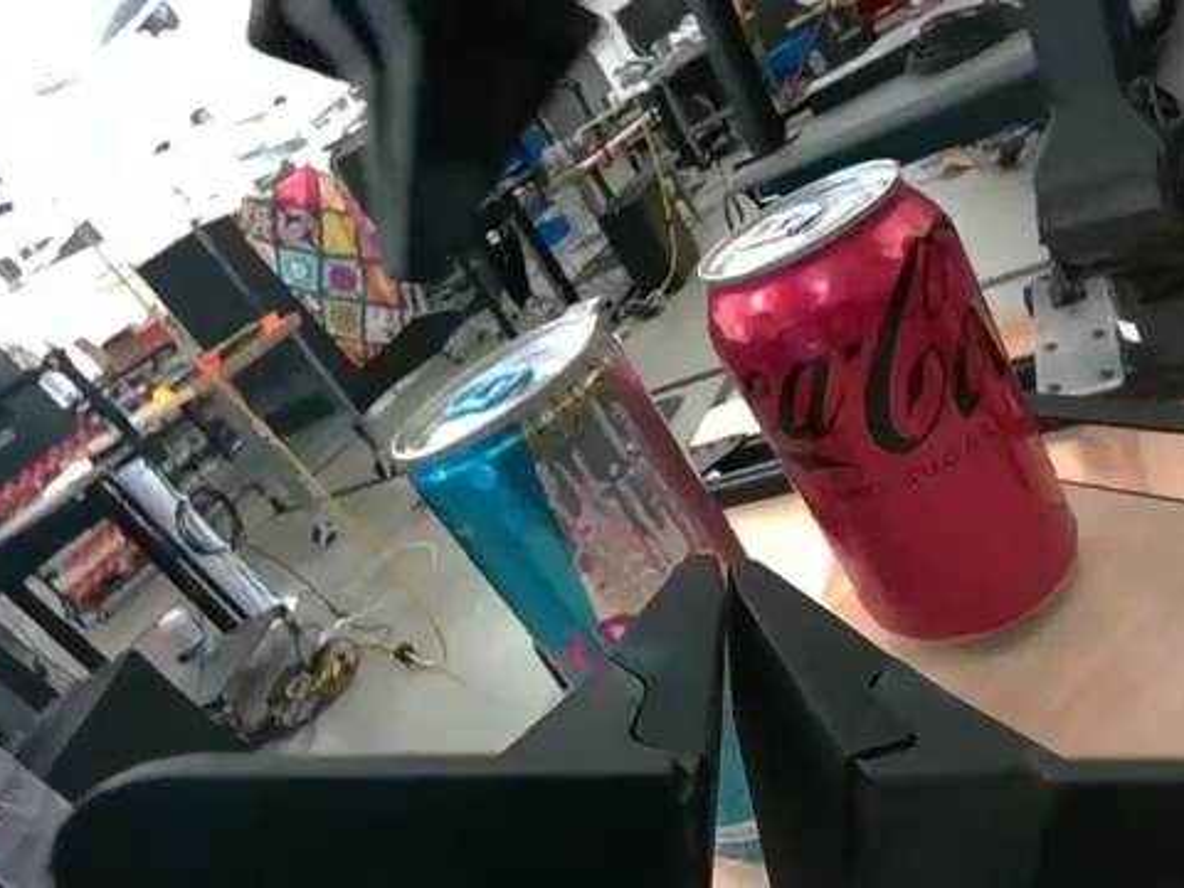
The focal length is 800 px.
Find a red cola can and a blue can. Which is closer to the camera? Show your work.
Red cola can: pixel (859, 349), depth ~ 17.7 cm
Blue can: pixel (541, 457), depth ~ 13.5 cm
Comparison: 13.5 < 17.7
Closer: blue can
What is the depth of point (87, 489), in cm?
275.3
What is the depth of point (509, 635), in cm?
237.4
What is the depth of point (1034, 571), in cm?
20.7
